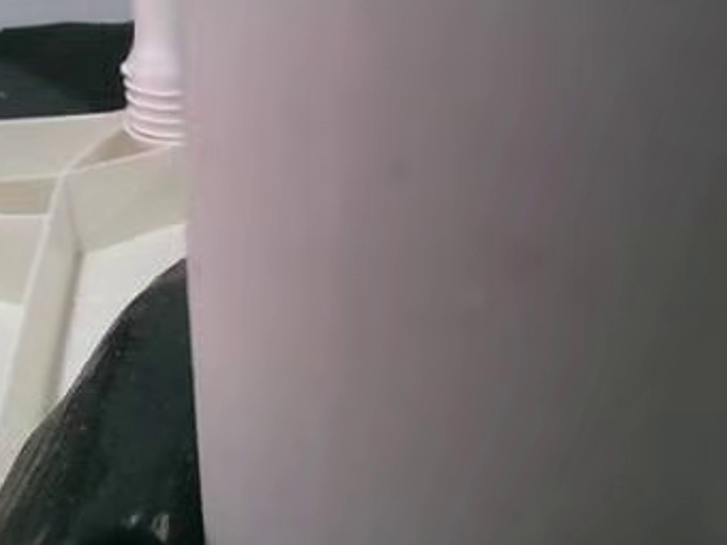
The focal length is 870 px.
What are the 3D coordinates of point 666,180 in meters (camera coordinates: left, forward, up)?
(-0.016, 0.047, 0.005)

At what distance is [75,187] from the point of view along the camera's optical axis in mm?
298

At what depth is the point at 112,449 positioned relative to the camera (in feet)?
0.202

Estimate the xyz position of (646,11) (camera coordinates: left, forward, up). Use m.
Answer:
(-0.014, 0.042, 0.013)

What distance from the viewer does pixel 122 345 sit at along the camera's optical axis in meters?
0.071

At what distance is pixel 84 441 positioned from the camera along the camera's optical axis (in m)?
0.062

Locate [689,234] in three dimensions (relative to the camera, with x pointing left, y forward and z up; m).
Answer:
(-0.018, 0.048, 0.002)

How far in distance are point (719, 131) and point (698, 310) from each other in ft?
0.037

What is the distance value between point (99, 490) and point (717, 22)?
0.155 feet

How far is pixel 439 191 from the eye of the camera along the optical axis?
49 millimetres

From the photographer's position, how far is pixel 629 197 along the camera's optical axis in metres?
0.047

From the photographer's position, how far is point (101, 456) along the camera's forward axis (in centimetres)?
6.1

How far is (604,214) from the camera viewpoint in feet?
0.158

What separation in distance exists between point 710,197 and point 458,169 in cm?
1.4

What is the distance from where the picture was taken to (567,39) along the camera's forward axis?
43 millimetres
